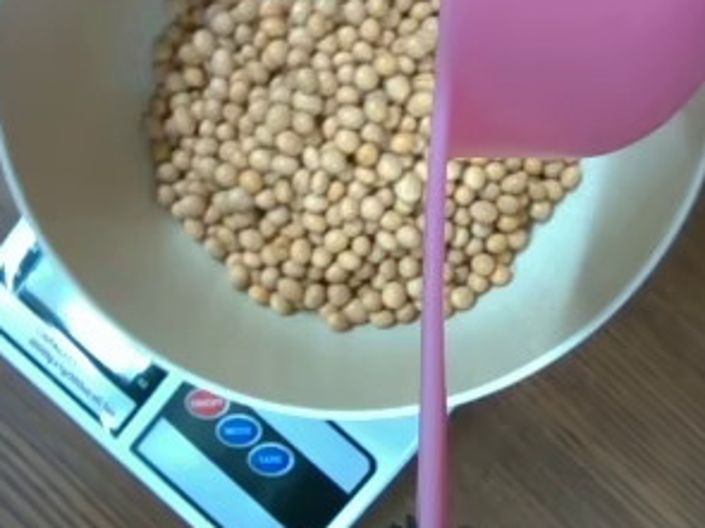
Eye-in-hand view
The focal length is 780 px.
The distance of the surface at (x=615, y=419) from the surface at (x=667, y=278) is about 5.2 cm.
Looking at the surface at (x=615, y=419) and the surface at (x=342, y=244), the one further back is the surface at (x=615, y=419).
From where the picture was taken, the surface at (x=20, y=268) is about 27.5 cm away.
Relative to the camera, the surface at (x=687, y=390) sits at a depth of 25.7 cm.
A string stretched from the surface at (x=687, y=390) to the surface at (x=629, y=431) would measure 2.4 cm.
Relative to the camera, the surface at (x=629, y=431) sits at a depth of 26.0 cm.
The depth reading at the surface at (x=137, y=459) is 26.9 cm.
